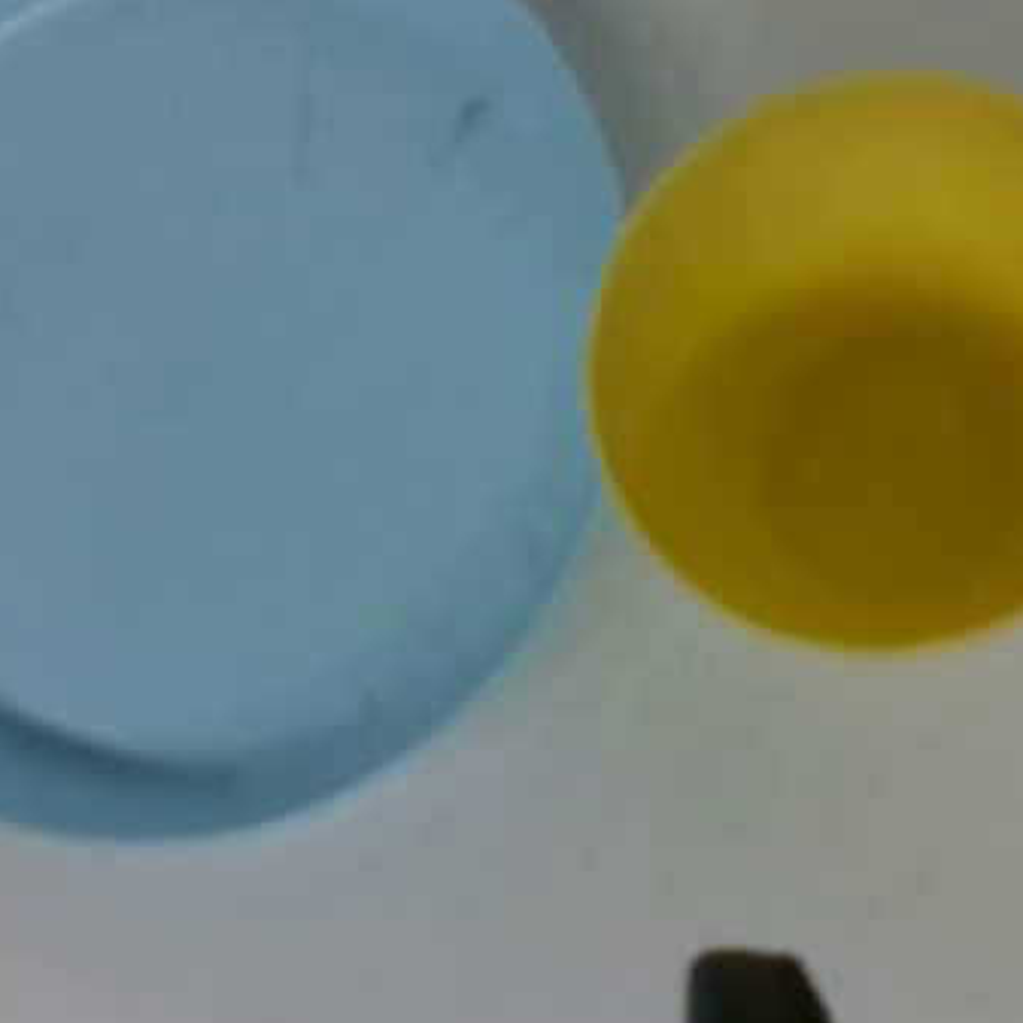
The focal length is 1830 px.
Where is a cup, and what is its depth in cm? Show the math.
Pixel: (884, 344)
Opposite edges: (884, 77), (884, 648)
Size in the image = 648 - 77 = 571 px
True size ≈ 9.0 cm
Distance = focal length · true size / size in the image = 1830 · 9.0 / 571 = 28.8 cm
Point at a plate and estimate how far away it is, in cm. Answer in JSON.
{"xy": [156, 450], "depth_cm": 36.1}
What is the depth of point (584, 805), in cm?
33.1
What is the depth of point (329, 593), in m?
0.348
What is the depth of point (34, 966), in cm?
36.0
